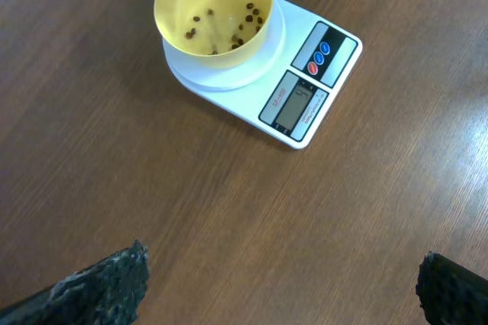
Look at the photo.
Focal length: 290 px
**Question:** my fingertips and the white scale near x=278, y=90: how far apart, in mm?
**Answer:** 263mm, roughly.

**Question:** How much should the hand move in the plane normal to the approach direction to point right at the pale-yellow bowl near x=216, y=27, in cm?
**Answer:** Go 8.0cm to the left and 6.5cm up.

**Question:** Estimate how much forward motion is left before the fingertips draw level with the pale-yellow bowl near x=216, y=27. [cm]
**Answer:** 29.1cm along the approach axis.

